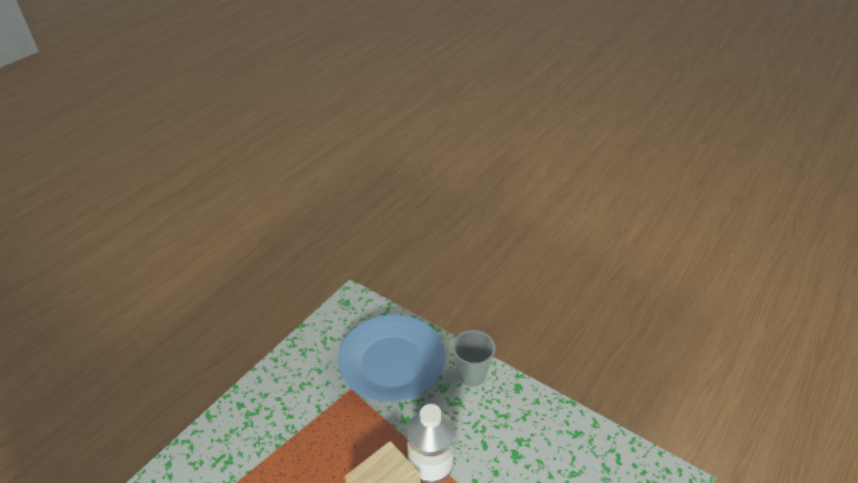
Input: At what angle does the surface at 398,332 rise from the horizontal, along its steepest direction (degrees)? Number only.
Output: 22
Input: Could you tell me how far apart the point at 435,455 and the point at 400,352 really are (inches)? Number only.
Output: 10.6
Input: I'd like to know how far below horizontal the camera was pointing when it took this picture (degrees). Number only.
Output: 43
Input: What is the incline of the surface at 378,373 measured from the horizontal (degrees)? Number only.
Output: 0
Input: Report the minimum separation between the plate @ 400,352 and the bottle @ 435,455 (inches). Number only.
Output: 3.0
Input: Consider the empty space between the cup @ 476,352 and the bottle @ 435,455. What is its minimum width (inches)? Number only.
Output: 4.5
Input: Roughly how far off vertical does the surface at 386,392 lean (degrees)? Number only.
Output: 67
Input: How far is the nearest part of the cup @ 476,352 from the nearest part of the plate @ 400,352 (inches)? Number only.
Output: 0.8
